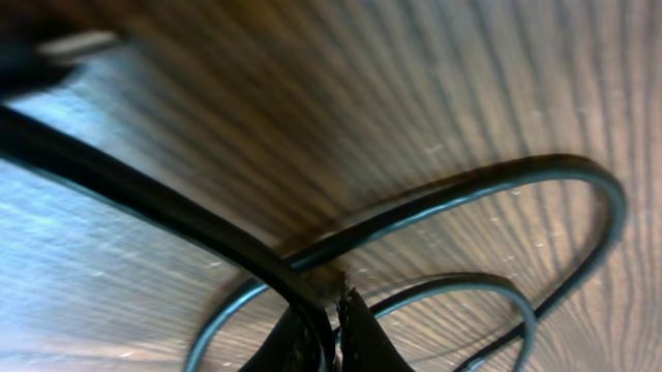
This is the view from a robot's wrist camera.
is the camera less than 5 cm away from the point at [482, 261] no
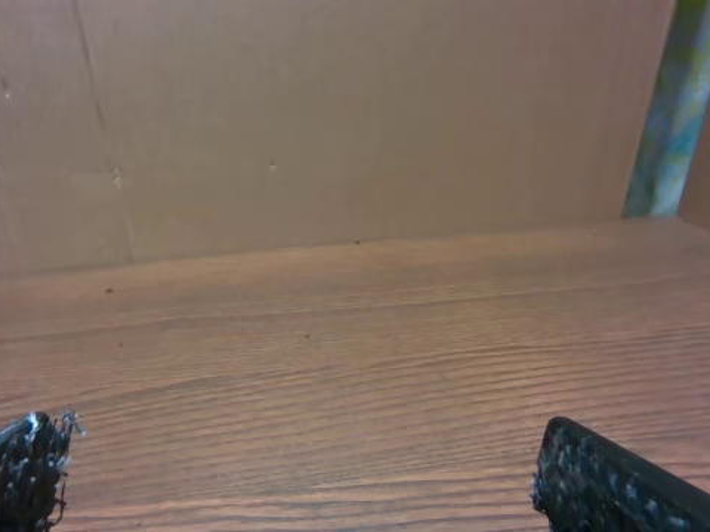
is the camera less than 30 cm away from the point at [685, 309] no
